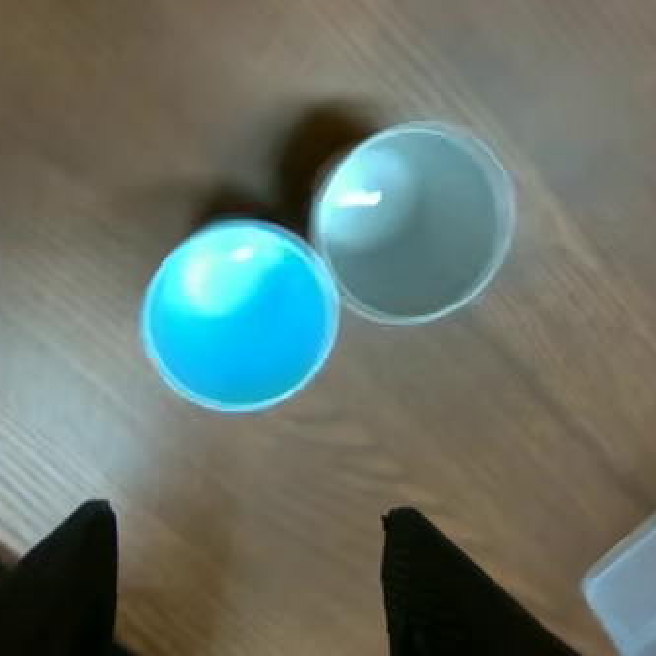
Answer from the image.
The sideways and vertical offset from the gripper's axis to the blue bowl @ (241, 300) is 0.5 cm left and 4.3 cm down.
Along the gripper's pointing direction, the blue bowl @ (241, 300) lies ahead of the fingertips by 16.9 cm.
